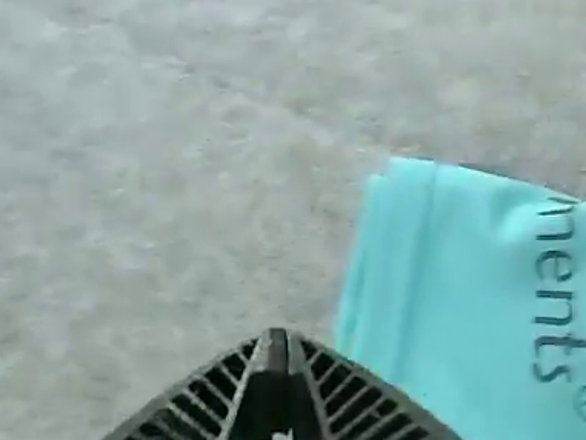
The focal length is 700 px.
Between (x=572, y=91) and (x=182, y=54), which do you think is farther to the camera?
(x=182, y=54)

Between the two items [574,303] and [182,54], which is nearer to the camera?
[574,303]

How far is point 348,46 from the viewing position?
0.965 ft

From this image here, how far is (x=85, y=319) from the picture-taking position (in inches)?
10.82

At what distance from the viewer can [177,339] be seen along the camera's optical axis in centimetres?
26.1

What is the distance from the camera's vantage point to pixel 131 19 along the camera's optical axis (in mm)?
330

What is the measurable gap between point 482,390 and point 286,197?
10.4 centimetres

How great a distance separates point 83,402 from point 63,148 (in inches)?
4.41

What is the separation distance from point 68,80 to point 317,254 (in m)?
0.15

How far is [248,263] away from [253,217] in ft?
0.06

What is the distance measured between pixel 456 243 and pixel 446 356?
38 mm

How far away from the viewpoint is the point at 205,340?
0.26 metres

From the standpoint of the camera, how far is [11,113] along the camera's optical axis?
326 mm

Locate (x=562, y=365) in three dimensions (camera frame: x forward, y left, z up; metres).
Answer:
(0.211, -0.082, -0.044)

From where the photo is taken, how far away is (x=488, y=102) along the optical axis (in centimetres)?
26.8

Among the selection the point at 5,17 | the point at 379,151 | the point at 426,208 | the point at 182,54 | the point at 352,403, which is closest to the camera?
the point at 352,403

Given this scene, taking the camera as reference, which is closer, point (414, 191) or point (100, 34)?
point (414, 191)

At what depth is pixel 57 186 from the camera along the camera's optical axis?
0.993 feet

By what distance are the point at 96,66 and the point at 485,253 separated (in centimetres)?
19.7

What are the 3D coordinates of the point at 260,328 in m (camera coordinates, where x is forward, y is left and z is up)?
(0.255, 0.012, -0.039)

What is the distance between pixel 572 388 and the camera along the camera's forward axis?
20.8 centimetres

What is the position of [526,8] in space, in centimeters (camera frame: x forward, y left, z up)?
(27.9, -9.4, 8.5)

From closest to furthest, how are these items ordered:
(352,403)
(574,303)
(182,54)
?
(352,403) < (574,303) < (182,54)
